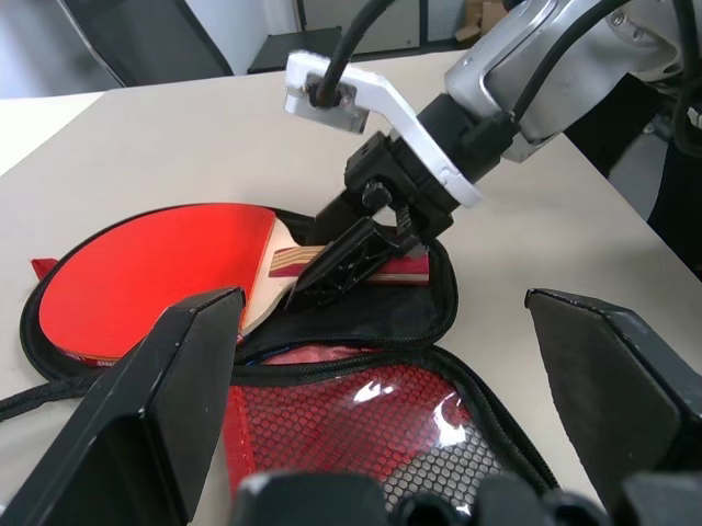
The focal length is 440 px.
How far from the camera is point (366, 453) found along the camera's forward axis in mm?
185

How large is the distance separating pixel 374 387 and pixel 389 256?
2.67 inches

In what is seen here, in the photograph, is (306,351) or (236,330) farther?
(306,351)

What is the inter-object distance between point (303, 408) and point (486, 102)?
0.169 meters

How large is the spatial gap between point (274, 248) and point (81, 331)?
121mm

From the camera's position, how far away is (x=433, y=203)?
22.4cm

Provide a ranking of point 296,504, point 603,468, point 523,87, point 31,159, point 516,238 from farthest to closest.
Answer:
point 31,159 > point 516,238 > point 523,87 > point 603,468 > point 296,504

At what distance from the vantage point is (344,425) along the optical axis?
19.6cm

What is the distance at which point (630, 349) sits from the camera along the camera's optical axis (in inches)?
2.67

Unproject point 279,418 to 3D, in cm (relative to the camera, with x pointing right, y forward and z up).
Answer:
(-3.3, 20.0, -7.2)

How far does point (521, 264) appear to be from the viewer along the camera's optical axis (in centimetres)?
28.4

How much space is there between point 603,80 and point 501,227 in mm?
132

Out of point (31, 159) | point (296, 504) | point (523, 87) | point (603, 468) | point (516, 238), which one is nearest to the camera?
point (296, 504)

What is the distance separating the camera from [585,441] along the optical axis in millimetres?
80

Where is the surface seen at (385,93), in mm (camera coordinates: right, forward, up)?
(15, 191, 75)

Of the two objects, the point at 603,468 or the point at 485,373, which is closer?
the point at 603,468

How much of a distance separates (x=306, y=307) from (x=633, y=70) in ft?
0.668

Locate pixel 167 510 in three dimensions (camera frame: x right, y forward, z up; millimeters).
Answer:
(-28, 66, -38)

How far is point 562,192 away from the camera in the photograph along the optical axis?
34.1 centimetres

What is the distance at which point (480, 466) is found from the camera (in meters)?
0.179

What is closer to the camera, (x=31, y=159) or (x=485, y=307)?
(x=485, y=307)

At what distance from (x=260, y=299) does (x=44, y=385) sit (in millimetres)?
119

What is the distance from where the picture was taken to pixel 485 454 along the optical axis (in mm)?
183
